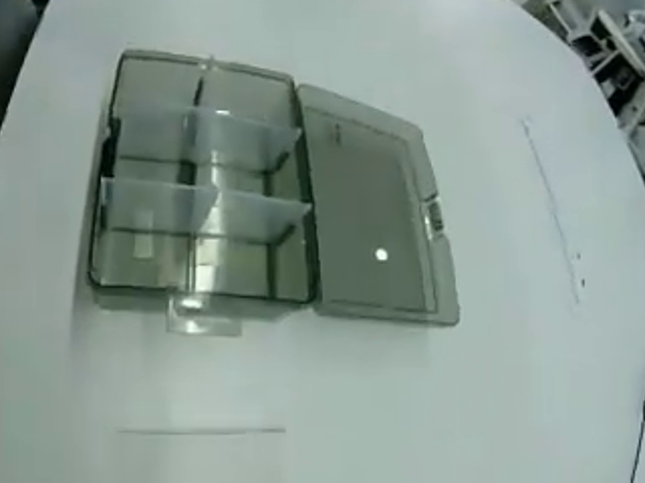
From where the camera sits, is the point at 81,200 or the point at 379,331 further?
the point at 379,331

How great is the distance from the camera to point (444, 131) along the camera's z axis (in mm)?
417

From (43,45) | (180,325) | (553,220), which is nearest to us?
(180,325)

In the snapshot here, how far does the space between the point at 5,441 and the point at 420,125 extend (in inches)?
16.33

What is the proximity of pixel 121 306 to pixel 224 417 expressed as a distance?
0.275 ft

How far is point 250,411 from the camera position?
224 millimetres

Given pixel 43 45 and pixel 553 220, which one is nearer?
pixel 43 45

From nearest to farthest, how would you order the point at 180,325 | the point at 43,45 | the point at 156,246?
1. the point at 180,325
2. the point at 156,246
3. the point at 43,45

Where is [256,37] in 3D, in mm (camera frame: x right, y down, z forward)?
(-47, -188, 355)

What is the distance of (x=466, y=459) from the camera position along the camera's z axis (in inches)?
11.11

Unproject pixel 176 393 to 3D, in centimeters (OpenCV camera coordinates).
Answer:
(-7.7, 8.2, 20.8)

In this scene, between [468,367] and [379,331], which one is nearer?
[379,331]

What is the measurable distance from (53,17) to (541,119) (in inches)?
24.61

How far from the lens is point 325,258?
25.3 centimetres

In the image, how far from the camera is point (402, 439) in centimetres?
26.2

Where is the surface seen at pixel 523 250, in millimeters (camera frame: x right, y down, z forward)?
(209, 1, 406)

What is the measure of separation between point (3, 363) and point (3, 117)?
0.187 meters

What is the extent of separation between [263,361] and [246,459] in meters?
0.058

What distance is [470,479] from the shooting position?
27.8 cm

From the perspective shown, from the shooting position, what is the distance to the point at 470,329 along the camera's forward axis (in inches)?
12.91

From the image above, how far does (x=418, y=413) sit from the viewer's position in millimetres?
275

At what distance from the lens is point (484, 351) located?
12.89 inches

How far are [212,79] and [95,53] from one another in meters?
0.107
